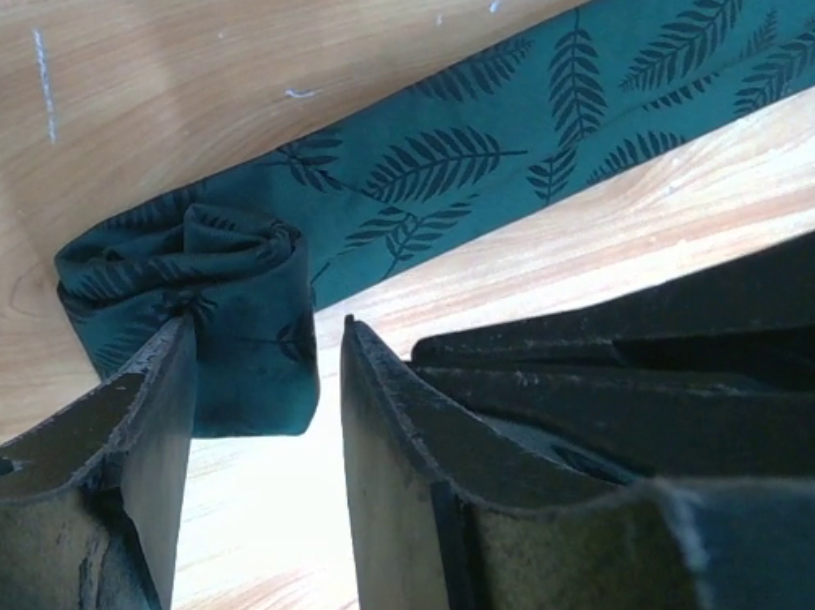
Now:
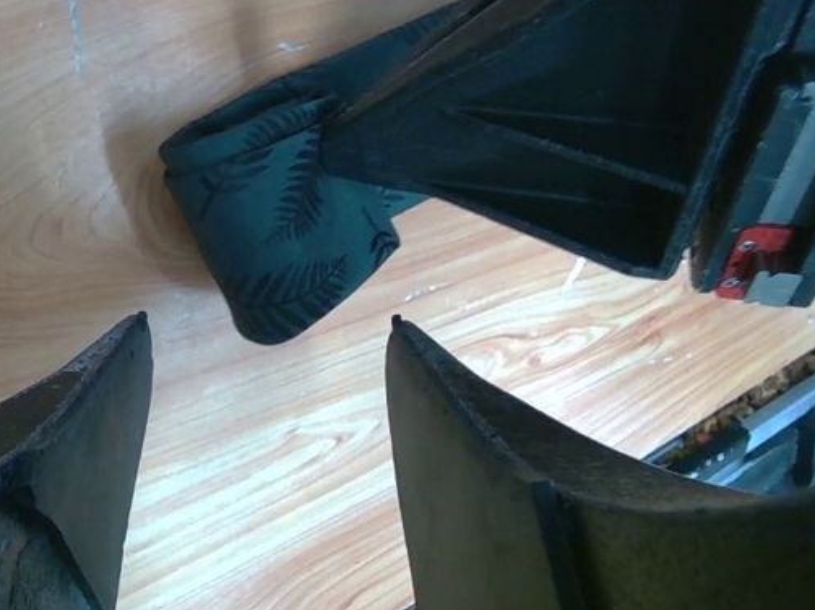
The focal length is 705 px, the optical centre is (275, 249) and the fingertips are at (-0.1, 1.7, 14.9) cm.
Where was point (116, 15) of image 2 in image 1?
[92, 76]
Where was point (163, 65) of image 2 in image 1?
[148, 124]
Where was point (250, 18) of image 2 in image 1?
[252, 66]
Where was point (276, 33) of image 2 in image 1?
[283, 79]
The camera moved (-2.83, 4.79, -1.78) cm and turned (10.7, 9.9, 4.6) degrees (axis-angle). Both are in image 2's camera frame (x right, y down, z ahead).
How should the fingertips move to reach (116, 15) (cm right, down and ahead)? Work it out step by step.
Same point in image 1: (92, 76)
Lens distortion: small
Corrected for the turn = (92, 76) rotated by (-10.7, -9.9, -4.6) degrees = (-48, 225)
Disparity in y = 225 − 15 = 210 px
Pixels from centre = 225 − 249 = -24 px
Depth = (focal length × move down − pixels from centre × move ahead) ÷ disparity = (705 × 4.79 − (-24) × (-1.78)) ÷ 210 = (3376.95 − 42.72) ÷ 210 = 3334.23 ÷ 210 = 15.9 cm
Right of the camera = (x − centre x) × depth ÷ focal length = (116 − 275) × 15.9 ÷ 705 = -3.6 cm
Down from the camera = (y − centre y) × depth ÷ focal length = (15 − 249) × 15.9 ÷ 705 = -5.3 cm
Offset = (right, down, depth) − fingertips = (-3.6, -5.3, 15.9) − (-0.1, 1.7, 14.9) = (-3.5, -7.0, 1.0) cm
Between the fingers? no
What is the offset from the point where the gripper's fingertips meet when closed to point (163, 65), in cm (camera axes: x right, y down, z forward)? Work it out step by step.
Same point in image 1: (148, 124)
Lens distortion: small
Corrected for the turn = (148, 124) rotated by (-10.7, -9.9, -4.6) degrees = (15, 270)
Disparity in y = 270 − 65 = 205 px
Pixels from centre = 270 − 249 = 21 px
Depth = (focal length × move down − pixels from centre × move ahead) ÷ disparity = (705 × 4.79 − 21 × (-1.78)) ÷ 205 = (3376.95 − (-37.38)) ÷ 205 = 3414.33 ÷ 205 = 16.7 cm
Right of the camera = (x − centre x) × depth ÷ focal length = (163 − 275) × 16.7 ÷ 705 = -2.7 cm
Down from the camera = (y − centre y) × depth ÷ focal length = (65 − 249) × 16.7 ÷ 705 = -4.4 cm
Offset = (right, down, depth) − fingertips = (-2.7, -4.4, 16.7) − (-0.1, 1.7, 14.9) = (-2.6, -6.1, 1.8) cm
Between the fingers? no
